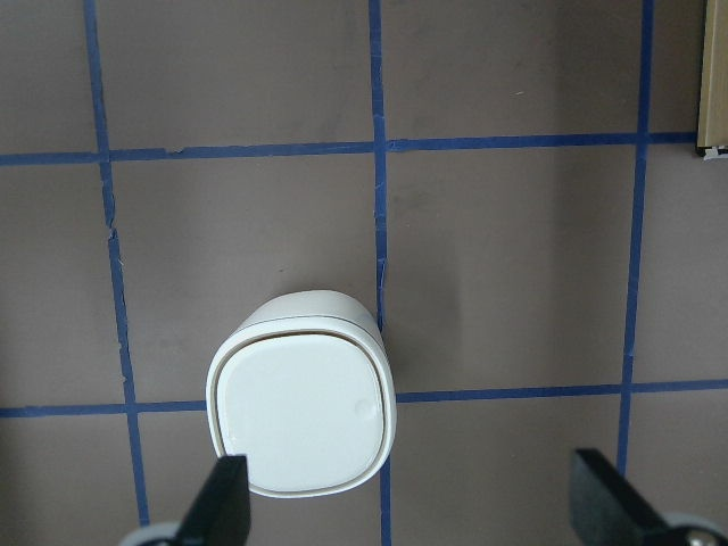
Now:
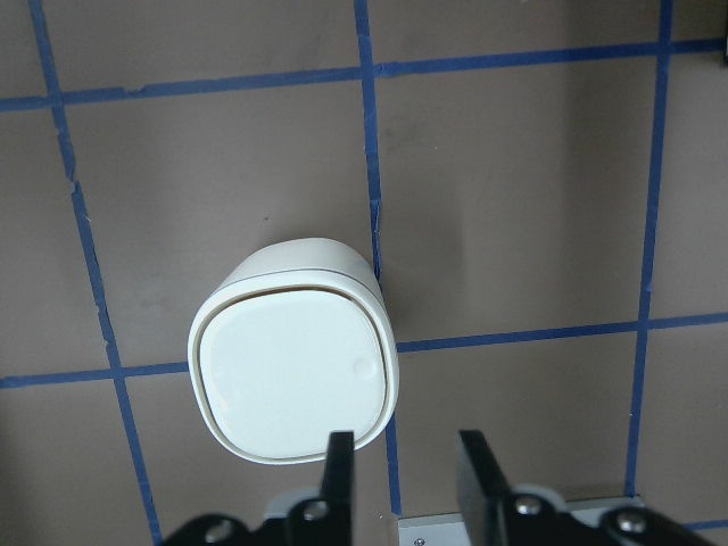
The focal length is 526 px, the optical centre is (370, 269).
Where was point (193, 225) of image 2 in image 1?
[215, 273]
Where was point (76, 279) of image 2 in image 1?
[103, 316]
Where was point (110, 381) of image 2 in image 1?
[124, 416]
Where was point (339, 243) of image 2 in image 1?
[347, 297]
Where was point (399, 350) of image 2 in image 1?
[397, 400]
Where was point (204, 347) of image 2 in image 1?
[221, 382]
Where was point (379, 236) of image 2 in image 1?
[383, 291]
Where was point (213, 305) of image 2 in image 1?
[232, 344]
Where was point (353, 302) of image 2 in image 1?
[358, 347]
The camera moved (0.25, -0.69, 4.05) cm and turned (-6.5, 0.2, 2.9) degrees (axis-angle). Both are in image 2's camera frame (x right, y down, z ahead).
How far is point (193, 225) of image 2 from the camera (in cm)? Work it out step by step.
Same point in image 1: (215, 273)
Lens distortion: small
With the camera's turn undone = (215, 273) rotated by (6.5, -0.2, -2.9) degrees = (211, 221)
Disparity in x = 211 − 193 = 18 px
Pixels from centre = 211 − 370 = -159 px
Depth = (focal length × move right − pixels from centre × move ahead) ÷ disparity = (526 × 0.25 − (-159) × 4.05) ÷ 18 = (131.5 − (-643.95)) ÷ 18 = 775.45 ÷ 18 = 43.1 cm
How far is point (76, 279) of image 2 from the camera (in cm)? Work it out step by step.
Same point in image 1: (103, 316)
Lens distortion: small
With the camera's turn undone = (103, 316) rotated by (6.5, -0.2, -2.9) degrees = (103, 270)
Disparity in x = 103 − 76 = 27 px
Pixels from centre = 103 − 370 = -267 px
Depth = (focal length × move right − pixels from centre × move ahead) ÷ disparity = (526 × 0.25 − (-267) × 4.05) ÷ 27 = (131.5 − (-1081.35)) ÷ 27 = 1212.85 ÷ 27 = 44.9 cm
